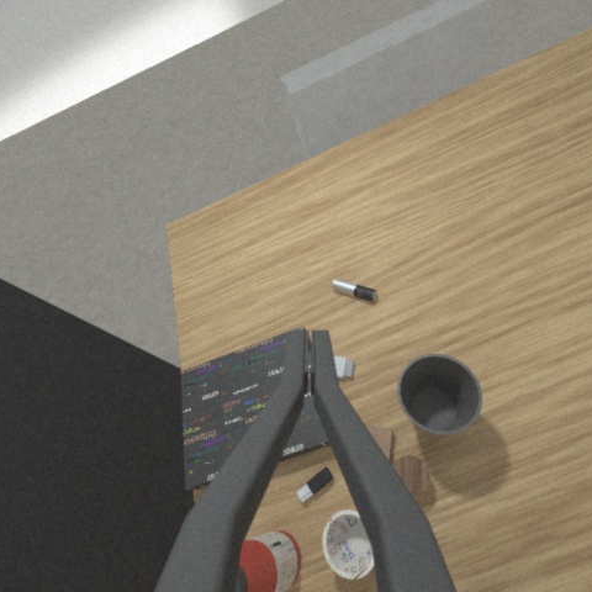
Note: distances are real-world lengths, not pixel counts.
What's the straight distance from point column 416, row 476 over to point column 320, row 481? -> Approx. 10.6 centimeters.
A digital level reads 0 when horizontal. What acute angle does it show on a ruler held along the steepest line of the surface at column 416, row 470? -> Approx. 0°.
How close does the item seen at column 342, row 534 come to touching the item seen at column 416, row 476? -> Approx. 4.4 centimeters.
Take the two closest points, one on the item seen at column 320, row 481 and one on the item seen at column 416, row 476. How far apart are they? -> Approx. 6.9 centimeters.
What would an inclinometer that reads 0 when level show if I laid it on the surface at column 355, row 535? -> Approx. 0°.
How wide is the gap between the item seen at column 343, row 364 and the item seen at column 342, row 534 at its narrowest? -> Approx. 14.4 centimeters.
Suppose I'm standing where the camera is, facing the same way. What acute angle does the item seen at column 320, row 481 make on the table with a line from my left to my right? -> Approx. 34°.
